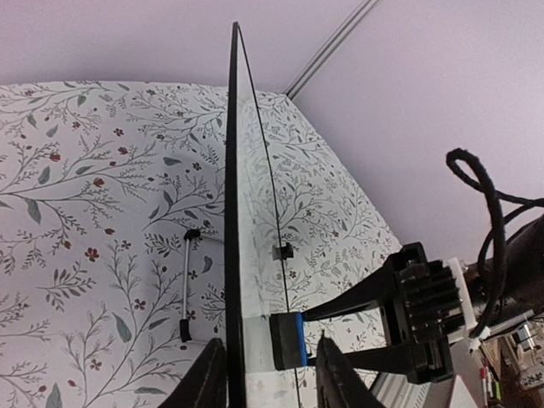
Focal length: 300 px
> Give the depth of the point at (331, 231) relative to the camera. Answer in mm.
roughly 600 mm
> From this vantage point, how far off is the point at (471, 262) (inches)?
roughly 27.5 in
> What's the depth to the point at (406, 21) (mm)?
roughly 668 mm
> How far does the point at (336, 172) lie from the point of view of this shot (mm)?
roughly 782 mm
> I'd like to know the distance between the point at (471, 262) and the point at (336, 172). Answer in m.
roughly 0.474 m
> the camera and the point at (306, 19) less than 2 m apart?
yep
